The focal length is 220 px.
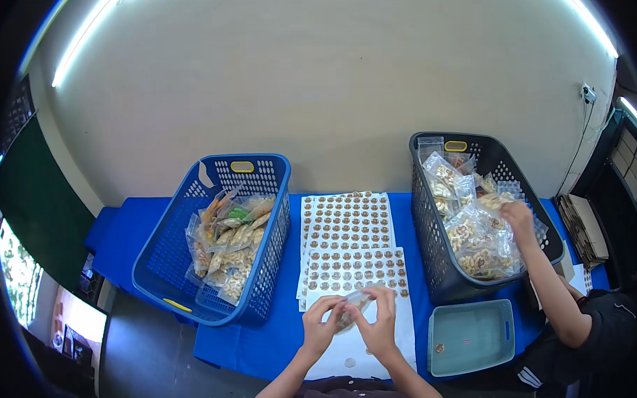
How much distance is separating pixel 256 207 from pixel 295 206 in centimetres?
21.9

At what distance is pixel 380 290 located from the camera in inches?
13.30

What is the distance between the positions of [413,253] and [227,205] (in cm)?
73.2

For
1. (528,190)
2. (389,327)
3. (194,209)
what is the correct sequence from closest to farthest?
(389,327) < (528,190) < (194,209)

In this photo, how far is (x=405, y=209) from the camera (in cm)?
87.4

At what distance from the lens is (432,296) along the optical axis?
1.816ft

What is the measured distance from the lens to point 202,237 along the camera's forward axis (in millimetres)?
751

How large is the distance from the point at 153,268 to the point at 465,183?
41.03 inches

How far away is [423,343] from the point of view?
20.05 inches

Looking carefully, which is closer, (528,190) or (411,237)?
(528,190)

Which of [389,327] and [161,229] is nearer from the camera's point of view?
[389,327]

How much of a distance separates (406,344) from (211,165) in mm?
953

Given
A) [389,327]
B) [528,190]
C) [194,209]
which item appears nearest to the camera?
[389,327]

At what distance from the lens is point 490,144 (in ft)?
2.08

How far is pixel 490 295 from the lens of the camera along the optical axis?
512 mm

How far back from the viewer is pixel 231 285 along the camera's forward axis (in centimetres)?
68.5

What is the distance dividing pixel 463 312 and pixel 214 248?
92.5cm

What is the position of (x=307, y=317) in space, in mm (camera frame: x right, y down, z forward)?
(-20, 200, 327)

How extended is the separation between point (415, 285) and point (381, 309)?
43.7 cm

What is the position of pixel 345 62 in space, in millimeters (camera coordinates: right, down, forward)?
(94, -501, 668)

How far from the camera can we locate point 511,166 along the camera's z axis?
559mm

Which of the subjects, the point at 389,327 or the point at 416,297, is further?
the point at 416,297

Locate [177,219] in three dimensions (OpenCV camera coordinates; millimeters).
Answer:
(-512, 71, 655)
